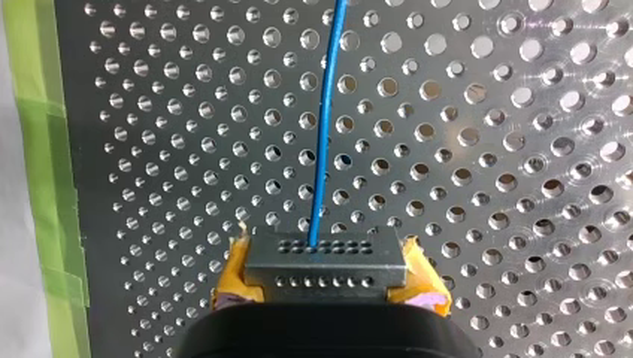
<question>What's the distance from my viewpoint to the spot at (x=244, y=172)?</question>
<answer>258 millimetres</answer>
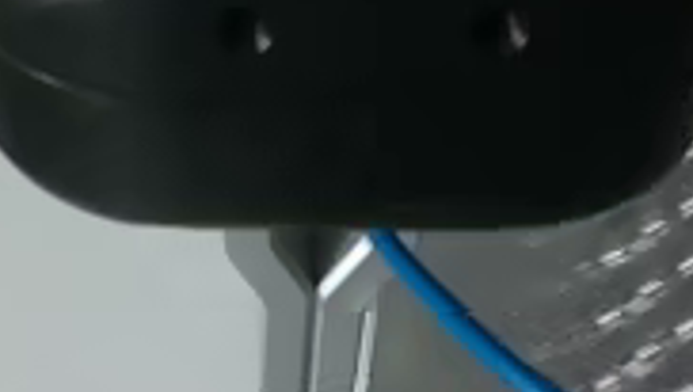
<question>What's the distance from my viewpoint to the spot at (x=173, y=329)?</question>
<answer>336 millimetres</answer>
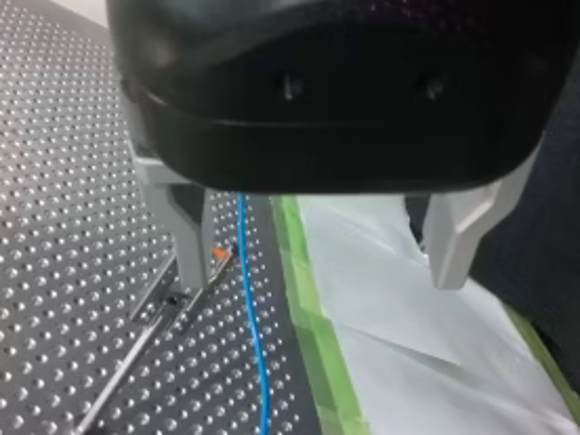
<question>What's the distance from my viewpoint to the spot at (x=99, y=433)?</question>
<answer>390 millimetres</answer>
